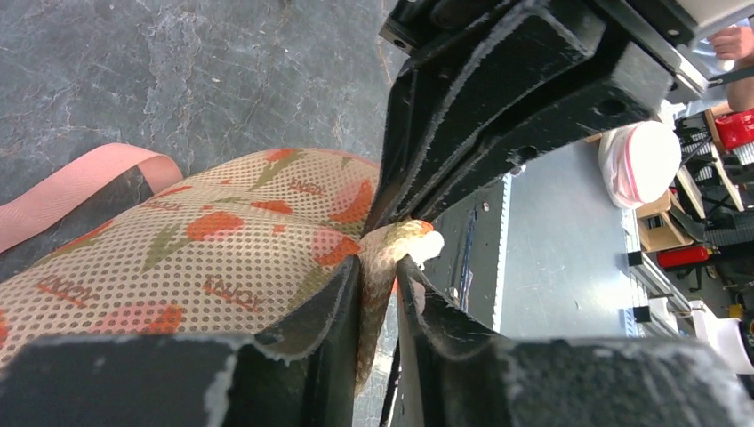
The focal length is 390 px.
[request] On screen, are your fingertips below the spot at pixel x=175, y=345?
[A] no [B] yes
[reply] A
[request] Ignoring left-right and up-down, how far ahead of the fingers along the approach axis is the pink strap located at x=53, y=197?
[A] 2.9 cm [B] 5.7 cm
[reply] B
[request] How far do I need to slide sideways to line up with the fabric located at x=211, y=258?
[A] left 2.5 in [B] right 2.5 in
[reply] A
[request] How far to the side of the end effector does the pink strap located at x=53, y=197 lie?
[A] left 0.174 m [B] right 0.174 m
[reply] A
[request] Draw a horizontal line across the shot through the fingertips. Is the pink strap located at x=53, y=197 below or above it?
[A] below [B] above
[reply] B
